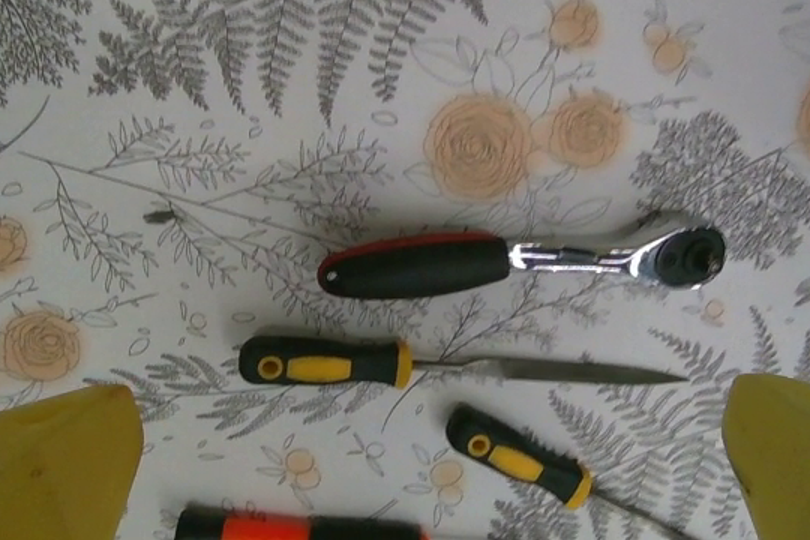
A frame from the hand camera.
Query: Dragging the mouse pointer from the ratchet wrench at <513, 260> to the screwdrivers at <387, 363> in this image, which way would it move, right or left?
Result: left
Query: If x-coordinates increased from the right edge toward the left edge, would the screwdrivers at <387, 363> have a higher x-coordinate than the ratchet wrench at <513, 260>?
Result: yes
